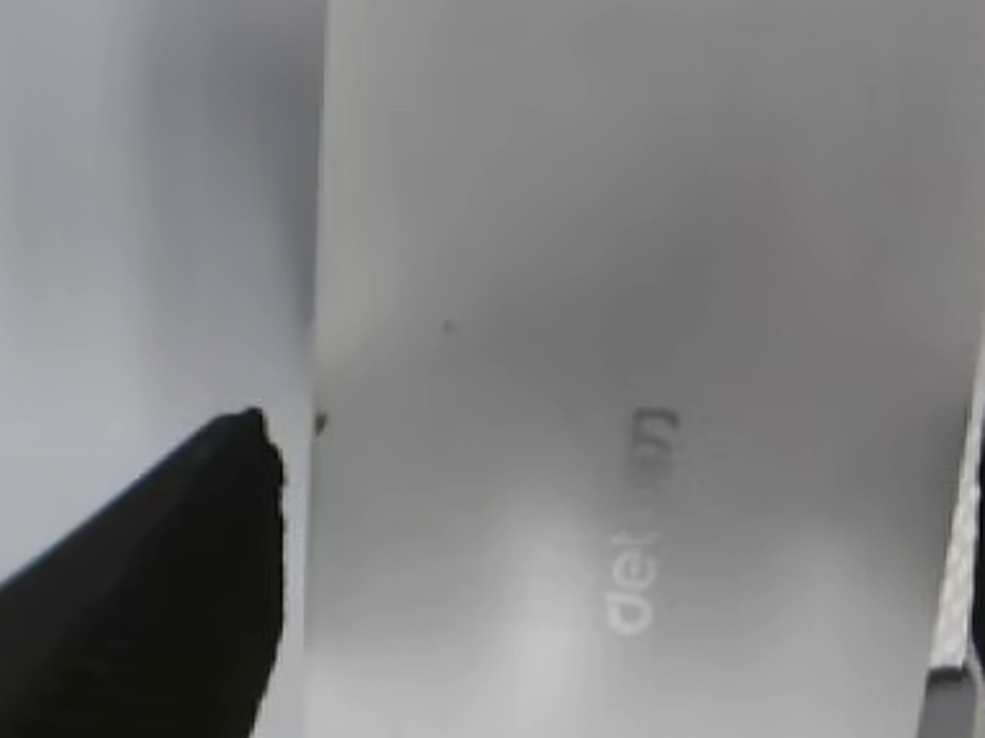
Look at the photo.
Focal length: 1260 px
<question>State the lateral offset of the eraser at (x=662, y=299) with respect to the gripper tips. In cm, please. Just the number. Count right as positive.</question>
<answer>+0.4</answer>
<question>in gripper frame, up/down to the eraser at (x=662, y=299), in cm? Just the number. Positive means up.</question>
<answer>+1.6</answer>
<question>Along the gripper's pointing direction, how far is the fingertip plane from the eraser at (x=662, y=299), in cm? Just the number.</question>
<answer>0.9</answer>
